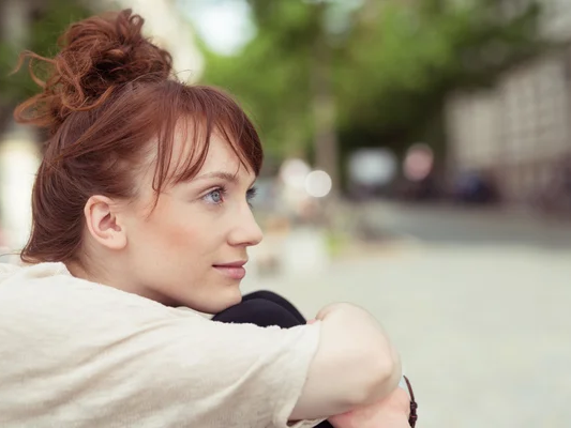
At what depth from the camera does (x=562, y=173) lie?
2484 cm

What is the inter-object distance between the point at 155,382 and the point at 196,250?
27 cm

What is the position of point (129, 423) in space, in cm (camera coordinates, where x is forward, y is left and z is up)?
(143, 22, -29)

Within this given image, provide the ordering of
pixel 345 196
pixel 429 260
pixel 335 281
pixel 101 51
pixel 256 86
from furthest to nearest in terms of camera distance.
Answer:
pixel 345 196
pixel 256 86
pixel 429 260
pixel 335 281
pixel 101 51

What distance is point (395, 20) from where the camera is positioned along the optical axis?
119ft

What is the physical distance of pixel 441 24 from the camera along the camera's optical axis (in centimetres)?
3282

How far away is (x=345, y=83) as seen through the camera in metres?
28.3

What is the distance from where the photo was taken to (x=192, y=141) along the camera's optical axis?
152 cm

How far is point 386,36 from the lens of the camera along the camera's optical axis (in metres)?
35.8

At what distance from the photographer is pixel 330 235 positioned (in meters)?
18.7

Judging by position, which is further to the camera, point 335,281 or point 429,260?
point 429,260

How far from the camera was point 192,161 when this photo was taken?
5.02 feet

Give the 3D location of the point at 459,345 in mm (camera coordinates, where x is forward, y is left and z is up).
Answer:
(7771, -1323, -1001)

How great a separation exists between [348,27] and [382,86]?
22046mm

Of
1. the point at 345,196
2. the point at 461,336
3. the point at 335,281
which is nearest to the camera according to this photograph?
the point at 461,336

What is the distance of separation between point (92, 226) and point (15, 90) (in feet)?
31.8

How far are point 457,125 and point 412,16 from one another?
44.1 ft

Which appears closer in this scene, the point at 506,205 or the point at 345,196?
the point at 506,205

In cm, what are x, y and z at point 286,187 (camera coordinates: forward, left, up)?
(2448, -3, 63)

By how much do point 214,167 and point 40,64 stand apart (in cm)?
52

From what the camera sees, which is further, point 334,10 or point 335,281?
point 334,10

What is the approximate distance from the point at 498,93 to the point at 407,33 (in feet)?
14.1

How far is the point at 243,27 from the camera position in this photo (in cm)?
2271
